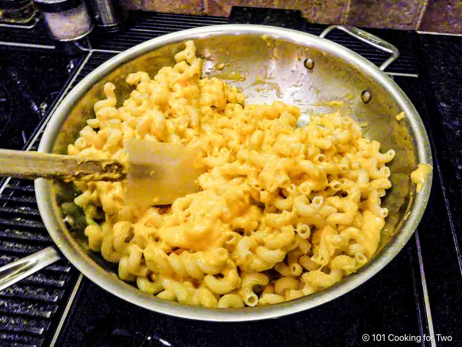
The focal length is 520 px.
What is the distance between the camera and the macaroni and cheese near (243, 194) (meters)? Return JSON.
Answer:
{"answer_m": 0.406}
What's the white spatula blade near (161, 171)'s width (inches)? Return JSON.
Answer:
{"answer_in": 2.3}
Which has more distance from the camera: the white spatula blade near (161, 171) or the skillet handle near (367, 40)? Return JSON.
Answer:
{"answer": "skillet handle"}
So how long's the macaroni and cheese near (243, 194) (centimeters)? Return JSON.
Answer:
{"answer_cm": 25.0}
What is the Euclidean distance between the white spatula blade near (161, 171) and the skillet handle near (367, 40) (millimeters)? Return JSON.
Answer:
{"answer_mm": 240}
